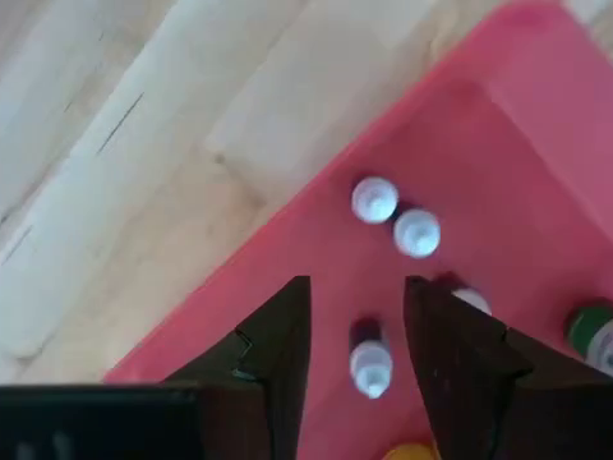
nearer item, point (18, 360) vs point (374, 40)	Point (374, 40).
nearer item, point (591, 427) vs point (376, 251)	Point (591, 427).
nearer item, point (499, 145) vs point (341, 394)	Point (499, 145).
